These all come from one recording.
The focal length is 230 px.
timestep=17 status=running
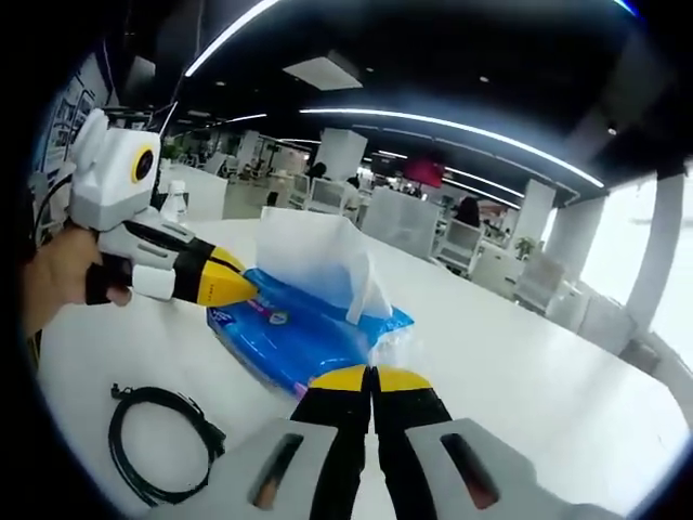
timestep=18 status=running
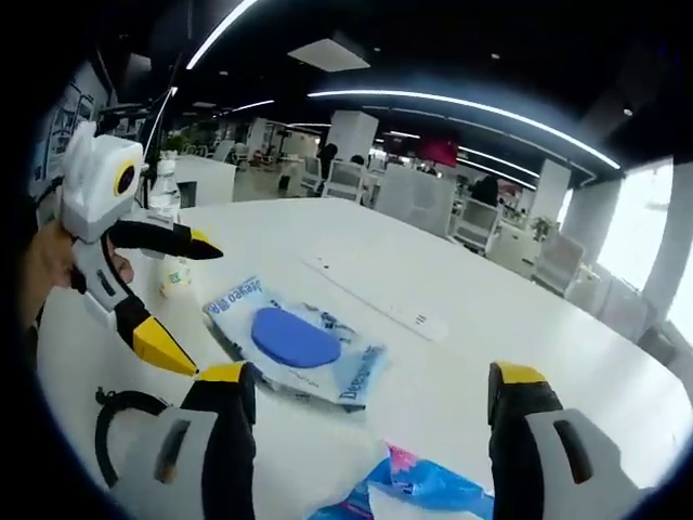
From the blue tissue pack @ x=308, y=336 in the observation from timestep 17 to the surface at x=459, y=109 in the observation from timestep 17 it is 391 centimetres.
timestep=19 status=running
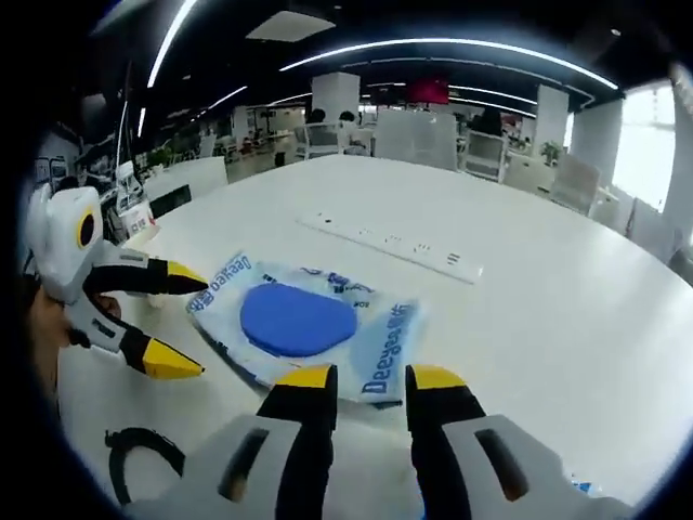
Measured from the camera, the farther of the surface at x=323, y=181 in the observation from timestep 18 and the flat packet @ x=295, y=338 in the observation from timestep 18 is the surface at x=323, y=181 in the observation from timestep 18.
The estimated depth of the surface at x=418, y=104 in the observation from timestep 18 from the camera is 363 centimetres.
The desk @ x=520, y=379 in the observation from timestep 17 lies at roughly 33 centimetres from the camera.
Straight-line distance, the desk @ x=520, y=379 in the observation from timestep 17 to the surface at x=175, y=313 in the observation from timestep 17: 60 centimetres.
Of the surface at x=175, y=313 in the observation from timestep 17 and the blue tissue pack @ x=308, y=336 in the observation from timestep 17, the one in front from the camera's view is the blue tissue pack @ x=308, y=336 in the observation from timestep 17.
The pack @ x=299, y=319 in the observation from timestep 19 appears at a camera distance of 18 centimetres.
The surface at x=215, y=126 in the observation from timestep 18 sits 383 centimetres from the camera.
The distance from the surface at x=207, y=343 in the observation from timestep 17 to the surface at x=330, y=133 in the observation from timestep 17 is 509 centimetres.
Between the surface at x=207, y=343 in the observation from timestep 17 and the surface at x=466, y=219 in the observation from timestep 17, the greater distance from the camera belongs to the surface at x=466, y=219 in the observation from timestep 17.
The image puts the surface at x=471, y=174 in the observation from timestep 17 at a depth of 464 centimetres.
